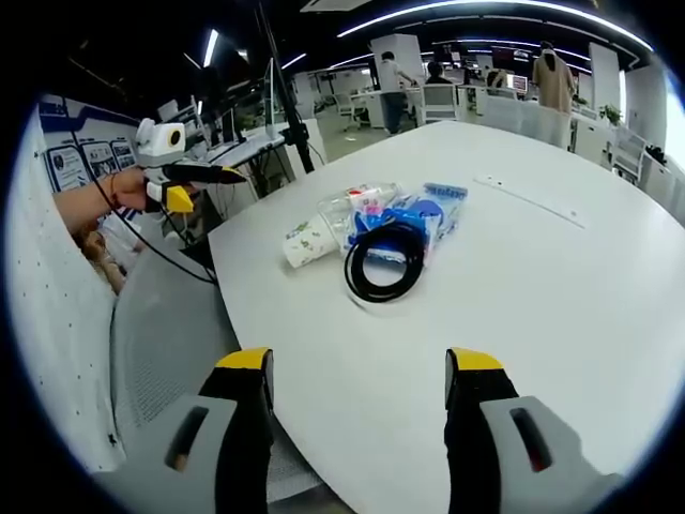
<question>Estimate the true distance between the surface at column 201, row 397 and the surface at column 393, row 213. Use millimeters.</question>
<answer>I'd say 354 mm.</answer>
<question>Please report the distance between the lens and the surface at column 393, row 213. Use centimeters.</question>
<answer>Estimated at 37 cm.</answer>
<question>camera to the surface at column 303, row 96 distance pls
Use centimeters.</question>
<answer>It's 440 cm away.</answer>
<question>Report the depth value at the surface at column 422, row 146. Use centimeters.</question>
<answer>That's 70 cm.</answer>
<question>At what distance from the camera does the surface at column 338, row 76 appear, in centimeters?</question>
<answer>Around 423 cm.</answer>
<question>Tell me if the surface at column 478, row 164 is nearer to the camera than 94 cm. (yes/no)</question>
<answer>yes</answer>
